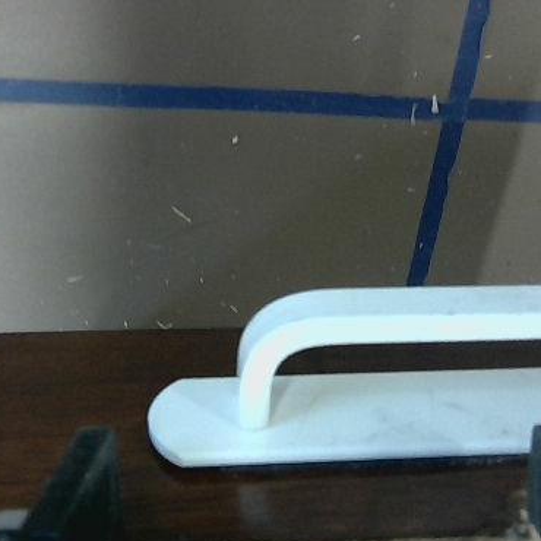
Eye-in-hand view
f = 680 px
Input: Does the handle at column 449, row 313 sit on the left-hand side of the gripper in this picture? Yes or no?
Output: No.
